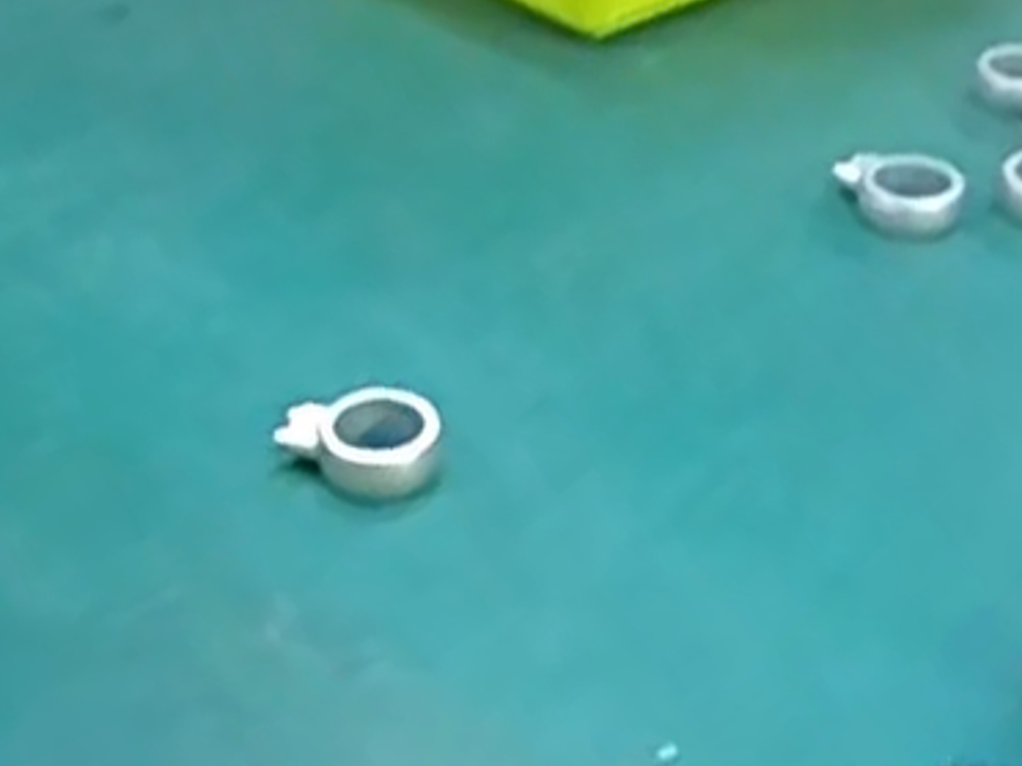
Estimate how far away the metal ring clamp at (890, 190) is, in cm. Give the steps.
Endpoints: (833, 178), (965, 178)
True size ≈ 3.4 cm
Apparent size = 965 - 833 = 132 px
Focal length ≈ 1970 px
Depth = focal length × true size / apparent size = 1970 × 3.4 / 132 = 50.7 cm
